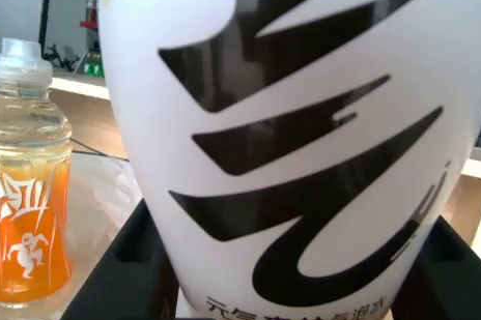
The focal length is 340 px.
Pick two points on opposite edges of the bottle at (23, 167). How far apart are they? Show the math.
Physical size: about 21.8 cm
Endpoints: (13, 39), (35, 300)
Apparent size = sqrt((35 - 13)^2 + (300 - 39)^2) = 262 px
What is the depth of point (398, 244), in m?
0.065
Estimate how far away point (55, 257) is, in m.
0.303
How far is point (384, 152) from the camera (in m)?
0.052
